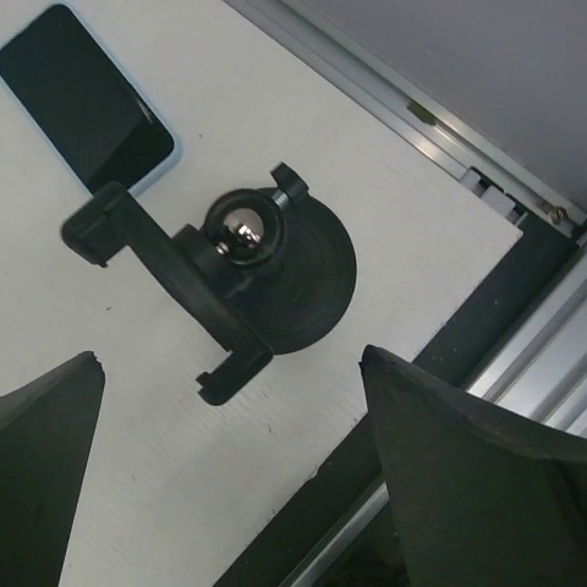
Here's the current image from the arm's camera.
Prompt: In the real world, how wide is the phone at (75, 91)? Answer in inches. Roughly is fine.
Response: 3 inches.

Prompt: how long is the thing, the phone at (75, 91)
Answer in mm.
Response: 143 millimetres.

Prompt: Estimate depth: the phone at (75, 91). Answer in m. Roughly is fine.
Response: 0.33 metres.

